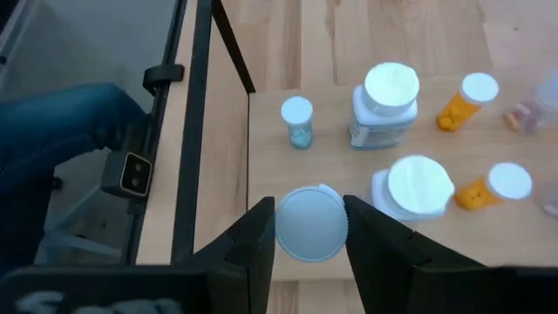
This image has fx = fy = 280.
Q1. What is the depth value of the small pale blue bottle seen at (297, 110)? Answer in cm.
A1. The small pale blue bottle seen at (297, 110) sits about 23.5 cm away.

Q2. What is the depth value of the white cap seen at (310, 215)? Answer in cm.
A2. The white cap seen at (310, 215) sits about 9.9 cm away.

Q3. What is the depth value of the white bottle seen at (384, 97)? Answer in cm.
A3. The white bottle seen at (384, 97) sits about 20.4 cm away.

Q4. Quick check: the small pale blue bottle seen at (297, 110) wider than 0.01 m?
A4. Yes.

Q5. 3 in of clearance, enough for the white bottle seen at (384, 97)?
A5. Yes.

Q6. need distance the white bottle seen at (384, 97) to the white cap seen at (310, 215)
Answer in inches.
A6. They're about 5.5 in apart.

